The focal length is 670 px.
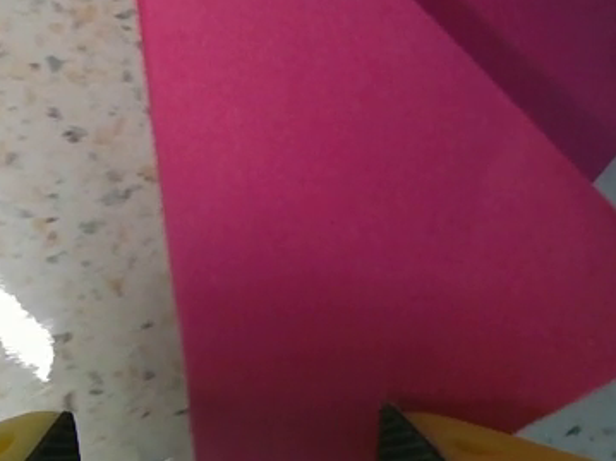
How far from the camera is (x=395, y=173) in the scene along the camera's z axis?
11.4 cm

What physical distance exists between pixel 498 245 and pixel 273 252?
3.7 cm

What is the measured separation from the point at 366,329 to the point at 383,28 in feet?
0.165

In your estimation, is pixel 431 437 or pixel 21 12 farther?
pixel 21 12

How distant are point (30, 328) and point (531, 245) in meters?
0.087

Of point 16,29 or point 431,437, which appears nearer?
point 431,437

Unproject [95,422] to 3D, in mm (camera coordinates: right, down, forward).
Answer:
(-38, 34, 117)

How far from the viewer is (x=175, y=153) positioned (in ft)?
0.363

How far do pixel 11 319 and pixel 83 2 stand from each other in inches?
2.23

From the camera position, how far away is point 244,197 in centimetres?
11.2

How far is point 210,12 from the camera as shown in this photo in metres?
0.108

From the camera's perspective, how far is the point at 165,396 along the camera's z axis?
11.7 cm

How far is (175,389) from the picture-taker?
0.384 feet

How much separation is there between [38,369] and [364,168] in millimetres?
67

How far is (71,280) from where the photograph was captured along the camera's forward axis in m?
0.113

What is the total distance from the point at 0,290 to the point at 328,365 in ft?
0.191

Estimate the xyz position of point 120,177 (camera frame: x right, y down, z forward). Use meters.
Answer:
(-0.032, -0.009, 0.112)

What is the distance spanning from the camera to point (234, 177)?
0.112 meters

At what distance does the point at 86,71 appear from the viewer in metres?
0.110

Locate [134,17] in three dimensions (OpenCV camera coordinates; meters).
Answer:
(-0.029, -0.036, 0.110)

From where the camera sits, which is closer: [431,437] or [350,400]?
[431,437]
